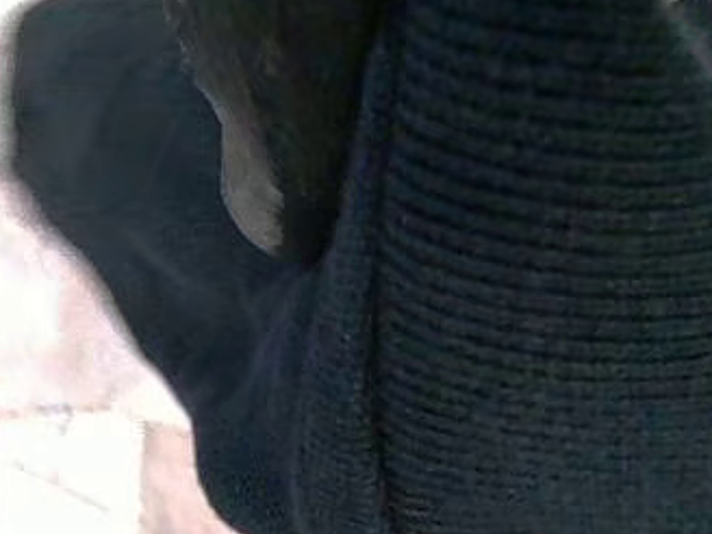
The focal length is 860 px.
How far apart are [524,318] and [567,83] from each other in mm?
15

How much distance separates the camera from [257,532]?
10.6 cm

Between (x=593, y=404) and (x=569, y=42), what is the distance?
2.4 cm

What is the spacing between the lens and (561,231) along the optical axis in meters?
0.056

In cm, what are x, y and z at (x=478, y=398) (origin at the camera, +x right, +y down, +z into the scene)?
(0.9, 0.9, 6.1)

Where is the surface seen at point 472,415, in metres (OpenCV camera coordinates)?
(0.008, 0.011, 0.062)

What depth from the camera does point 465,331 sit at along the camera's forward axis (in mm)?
60

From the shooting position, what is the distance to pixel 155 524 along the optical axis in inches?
31.52

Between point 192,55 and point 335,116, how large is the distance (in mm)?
13

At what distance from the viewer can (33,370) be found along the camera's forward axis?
73.4cm

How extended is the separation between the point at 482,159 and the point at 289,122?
1.6 centimetres

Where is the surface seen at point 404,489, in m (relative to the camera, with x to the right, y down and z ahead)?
(0.004, 0.017, 0.067)

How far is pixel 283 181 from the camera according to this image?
0.069 meters

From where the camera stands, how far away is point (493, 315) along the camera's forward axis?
0.192 ft

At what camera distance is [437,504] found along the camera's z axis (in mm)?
66

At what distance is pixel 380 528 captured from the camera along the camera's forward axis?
0.068 m

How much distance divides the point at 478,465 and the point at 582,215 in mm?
20
